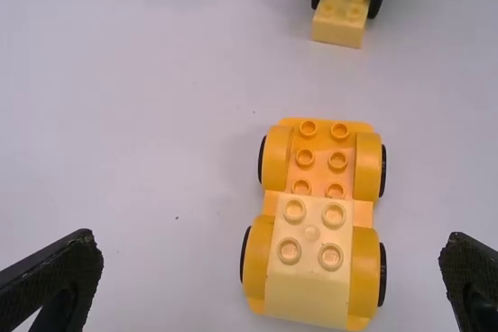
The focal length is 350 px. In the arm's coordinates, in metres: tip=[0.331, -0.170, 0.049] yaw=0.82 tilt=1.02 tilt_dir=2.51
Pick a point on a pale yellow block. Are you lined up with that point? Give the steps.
Pale yellow block: at (309, 295)
Spot straight below the gripper: (293, 275)
Gap right in the image ≈ 0.006 m
Gap up in the image ≈ -0.007 m
Image right, in the arm's axes = (cos(yaw), sin(yaw)) = (cos(0.82), sin(0.82)) = (0.682, 0.731)
Image up, in the arm's axes = (-sin(yaw), cos(yaw)) = (-0.731, 0.682)
Move = gap right × image right + gap up × image up = 0.006 × (0.682, 0.731) + (-0.007) × (-0.731, 0.682) = (0.009, 0.000) m
Target = tip + move = (0.331, -0.170) + (0.009, 0.000) = (0.340, -0.170) m
Distance to move = √(0.009² + 0.000²) = 0.009 m
Lined up (within 0.02 m)? 0.009 < 0.02, so yes
